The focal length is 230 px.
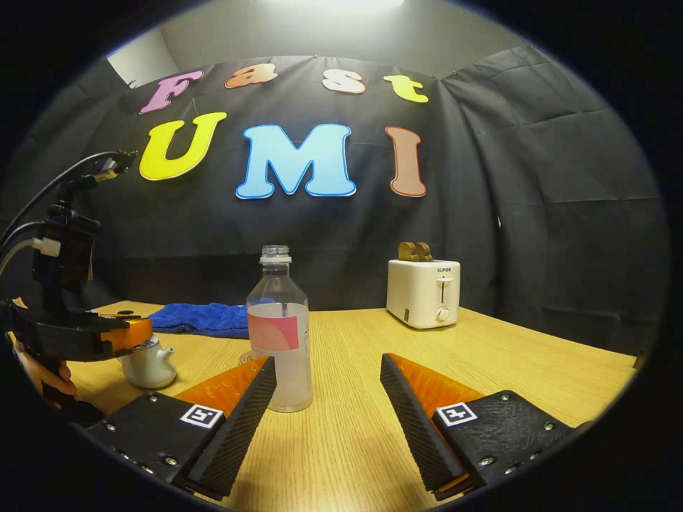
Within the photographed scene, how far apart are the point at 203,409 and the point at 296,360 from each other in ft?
0.419

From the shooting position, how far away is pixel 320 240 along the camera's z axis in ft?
2.157

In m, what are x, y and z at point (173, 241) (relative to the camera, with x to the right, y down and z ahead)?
(-0.551, -0.059, 0.604)

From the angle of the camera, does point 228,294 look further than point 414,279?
Yes

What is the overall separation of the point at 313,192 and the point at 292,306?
54.0 centimetres

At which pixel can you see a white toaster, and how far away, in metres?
(424, 291), 0.434 metres

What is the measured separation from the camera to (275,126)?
63.7cm

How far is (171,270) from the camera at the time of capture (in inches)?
23.68

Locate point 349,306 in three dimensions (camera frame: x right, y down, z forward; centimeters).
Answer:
(2.6, 17.3, 66.9)

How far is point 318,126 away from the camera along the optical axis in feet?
2.151

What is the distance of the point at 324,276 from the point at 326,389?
0.444m

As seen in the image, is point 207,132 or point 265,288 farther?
point 207,132

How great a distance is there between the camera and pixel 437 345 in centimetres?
35.0

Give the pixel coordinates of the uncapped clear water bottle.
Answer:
[279, 341]

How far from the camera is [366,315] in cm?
60.7

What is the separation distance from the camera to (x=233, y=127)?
62.4 centimetres

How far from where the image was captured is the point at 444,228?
0.708 metres

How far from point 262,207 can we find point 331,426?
63.6cm

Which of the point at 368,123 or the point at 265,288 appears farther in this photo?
the point at 368,123

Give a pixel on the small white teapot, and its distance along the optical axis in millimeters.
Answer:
[149, 365], 157 millimeters
